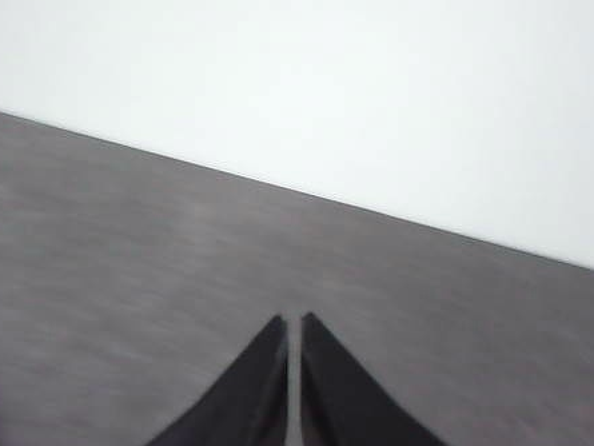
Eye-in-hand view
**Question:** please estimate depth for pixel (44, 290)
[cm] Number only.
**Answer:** 50.9

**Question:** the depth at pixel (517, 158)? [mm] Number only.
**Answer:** 694

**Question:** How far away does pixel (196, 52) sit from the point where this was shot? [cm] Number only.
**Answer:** 72.8

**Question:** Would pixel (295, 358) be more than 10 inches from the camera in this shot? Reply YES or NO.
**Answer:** YES.

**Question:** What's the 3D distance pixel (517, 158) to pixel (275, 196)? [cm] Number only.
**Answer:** 28.8

